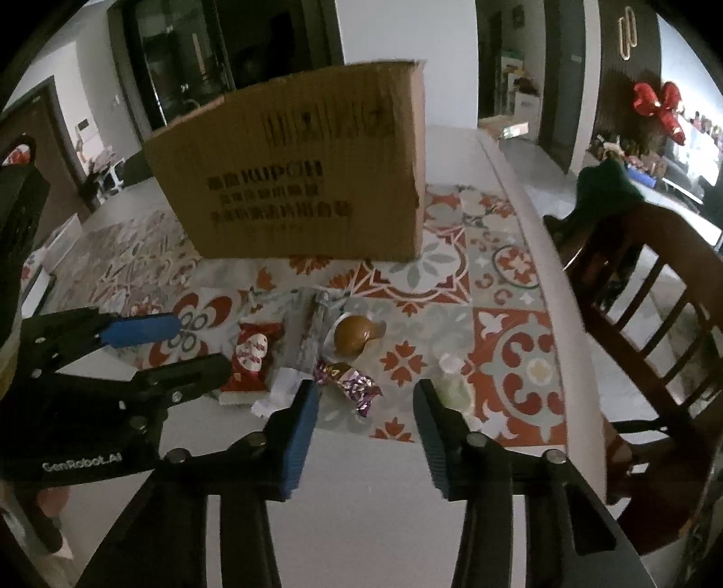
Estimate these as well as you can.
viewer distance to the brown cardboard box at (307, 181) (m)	0.173
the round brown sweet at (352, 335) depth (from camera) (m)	0.172
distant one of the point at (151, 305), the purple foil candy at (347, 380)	point at (151, 305)
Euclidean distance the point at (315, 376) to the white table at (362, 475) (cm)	6.5
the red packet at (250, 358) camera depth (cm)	16.3
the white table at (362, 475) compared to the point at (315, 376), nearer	white table at (362, 475)
